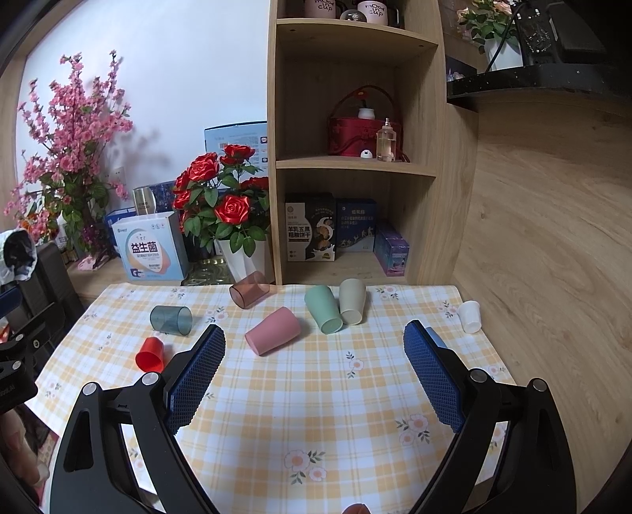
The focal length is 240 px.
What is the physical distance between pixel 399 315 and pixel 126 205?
1245mm

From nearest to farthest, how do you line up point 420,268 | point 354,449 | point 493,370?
1. point 354,449
2. point 493,370
3. point 420,268

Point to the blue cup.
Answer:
(435, 336)

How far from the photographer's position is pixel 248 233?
55.9cm

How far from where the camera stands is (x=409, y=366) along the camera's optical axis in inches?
17.59

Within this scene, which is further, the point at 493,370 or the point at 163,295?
the point at 163,295

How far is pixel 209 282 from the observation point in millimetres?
770

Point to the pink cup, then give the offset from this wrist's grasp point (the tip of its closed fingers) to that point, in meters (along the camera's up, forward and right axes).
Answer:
[273,331], offset (-0.101, 0.349, -0.078)

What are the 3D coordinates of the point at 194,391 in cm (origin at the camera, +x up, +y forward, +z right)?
(-4.9, 7.7, -4.5)

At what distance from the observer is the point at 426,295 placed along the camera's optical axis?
659mm

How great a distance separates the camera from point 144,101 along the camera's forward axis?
69.1cm

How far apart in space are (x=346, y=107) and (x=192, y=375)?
86.9cm

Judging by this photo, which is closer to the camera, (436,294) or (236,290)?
(236,290)

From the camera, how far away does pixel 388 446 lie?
29.7cm

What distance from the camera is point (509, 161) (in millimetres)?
387

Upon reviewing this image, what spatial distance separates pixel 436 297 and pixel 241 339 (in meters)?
0.547

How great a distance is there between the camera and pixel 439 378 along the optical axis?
0.242 feet

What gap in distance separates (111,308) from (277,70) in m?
0.833

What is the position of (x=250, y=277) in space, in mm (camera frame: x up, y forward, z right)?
(-39, 652, -167)
